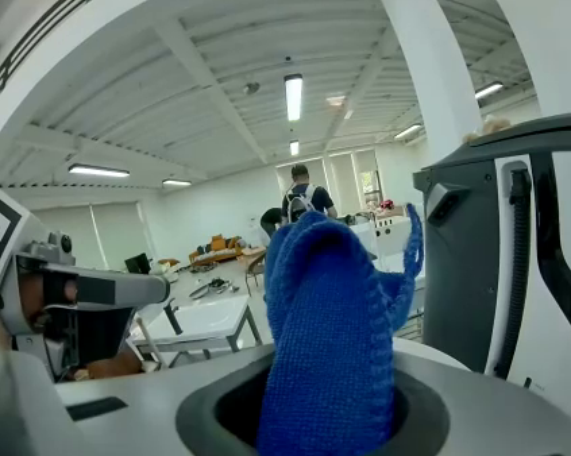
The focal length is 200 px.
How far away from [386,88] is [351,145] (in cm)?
197.9

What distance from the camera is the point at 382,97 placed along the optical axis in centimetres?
300.0

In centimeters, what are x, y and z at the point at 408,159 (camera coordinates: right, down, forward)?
(306.6, -179.8, 449.9)

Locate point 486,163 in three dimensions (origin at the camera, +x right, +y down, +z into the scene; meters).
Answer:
(0.376, -0.132, 0.270)

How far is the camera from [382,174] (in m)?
4.625

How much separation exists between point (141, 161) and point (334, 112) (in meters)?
3.713

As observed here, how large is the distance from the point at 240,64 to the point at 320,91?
131.2 cm

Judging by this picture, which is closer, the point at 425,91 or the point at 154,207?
the point at 425,91

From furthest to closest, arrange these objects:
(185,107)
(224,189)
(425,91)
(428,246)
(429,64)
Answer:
(224,189) > (185,107) > (425,91) > (429,64) > (428,246)

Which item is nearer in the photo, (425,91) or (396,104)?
(425,91)

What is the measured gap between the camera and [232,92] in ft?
7.731

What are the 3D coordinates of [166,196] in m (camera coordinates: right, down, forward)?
(-3.187, -0.863, 5.214)

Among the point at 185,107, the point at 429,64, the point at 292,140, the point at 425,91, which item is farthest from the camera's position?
the point at 292,140

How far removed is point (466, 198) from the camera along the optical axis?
336 mm

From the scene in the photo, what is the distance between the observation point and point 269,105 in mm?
2905

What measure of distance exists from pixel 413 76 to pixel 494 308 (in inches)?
48.17

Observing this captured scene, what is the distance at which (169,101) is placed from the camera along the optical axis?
2152mm

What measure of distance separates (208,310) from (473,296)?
1303 mm

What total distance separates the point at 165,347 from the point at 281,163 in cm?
455.9

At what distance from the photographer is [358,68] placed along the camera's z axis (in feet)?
7.083

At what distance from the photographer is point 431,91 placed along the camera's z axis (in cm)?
77.5

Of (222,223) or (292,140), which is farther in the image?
(222,223)

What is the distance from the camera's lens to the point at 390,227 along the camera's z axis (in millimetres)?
3091
